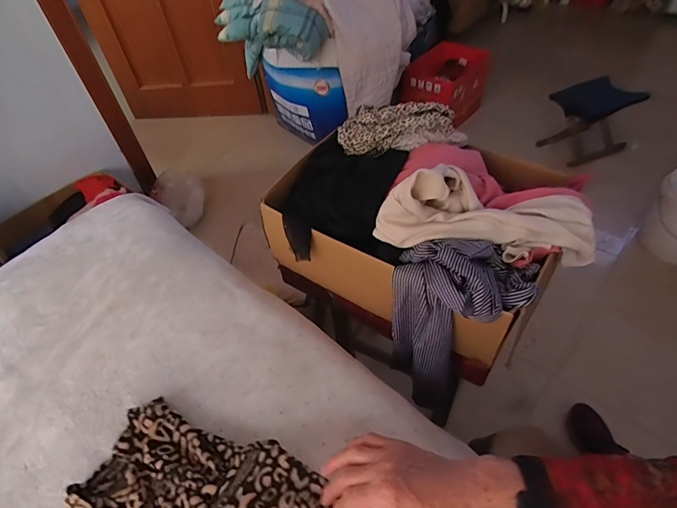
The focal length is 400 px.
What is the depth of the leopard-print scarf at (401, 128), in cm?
76.4
